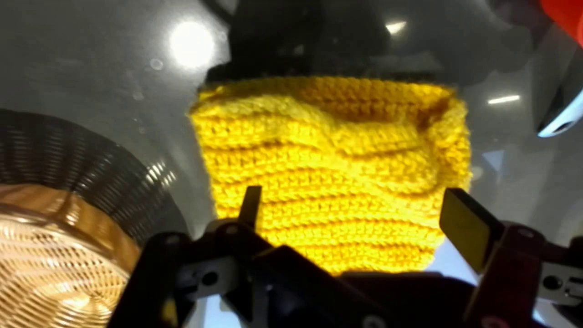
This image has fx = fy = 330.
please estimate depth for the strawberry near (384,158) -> I can't tell, because I don't see any strawberry.
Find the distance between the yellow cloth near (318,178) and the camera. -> 20.1 cm
